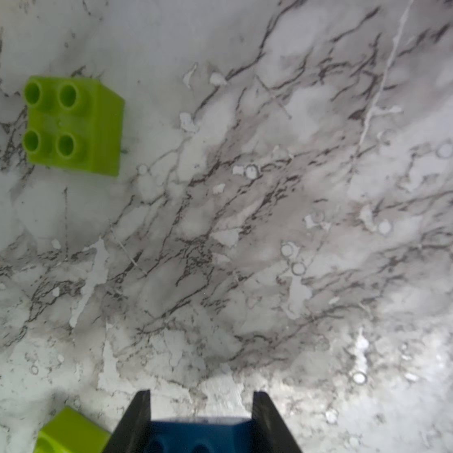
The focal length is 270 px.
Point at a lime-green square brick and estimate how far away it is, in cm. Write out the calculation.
Location: (75, 109)
Edge pixels: (27, 122), (121, 128)
Span in pixels = √((121 - 27)² + (128 - 122)²) = 94 px
Actual span ≈ 3.5 cm
Distance from the camera = focal length · actual span / span in pixels = 270 · 3.5 / 94 = 10.1 cm
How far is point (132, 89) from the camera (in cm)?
11.0
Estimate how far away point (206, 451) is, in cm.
7.0
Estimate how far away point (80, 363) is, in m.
0.14
